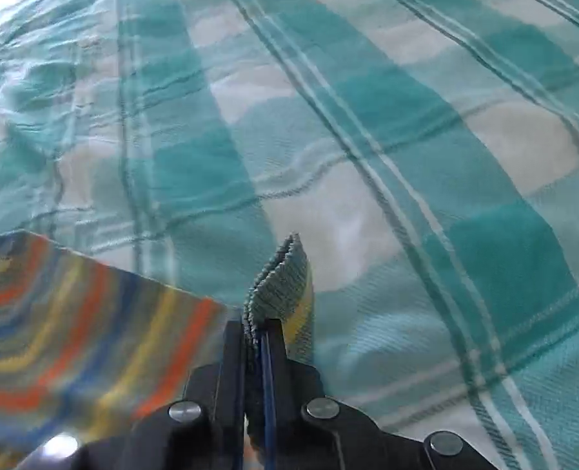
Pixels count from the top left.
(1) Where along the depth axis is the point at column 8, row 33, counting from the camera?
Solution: The point at column 8, row 33 sits 0.672 m from the camera.
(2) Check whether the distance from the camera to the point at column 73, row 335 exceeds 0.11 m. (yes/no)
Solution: Yes.
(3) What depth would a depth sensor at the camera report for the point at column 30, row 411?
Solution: Relative to the camera, the point at column 30, row 411 sits at a depth of 0.202 m.
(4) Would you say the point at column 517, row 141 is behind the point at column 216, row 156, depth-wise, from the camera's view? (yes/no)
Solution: No.
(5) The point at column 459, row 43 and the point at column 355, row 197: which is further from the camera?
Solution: Seen from the camera, of the point at column 459, row 43 and the point at column 355, row 197 the further one is the point at column 459, row 43.
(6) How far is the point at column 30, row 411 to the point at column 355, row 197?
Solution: The real-world distance between the point at column 30, row 411 and the point at column 355, row 197 is approximately 0.265 m.
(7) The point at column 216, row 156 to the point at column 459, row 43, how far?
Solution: The distance of the point at column 216, row 156 from the point at column 459, row 43 is about 0.273 m.
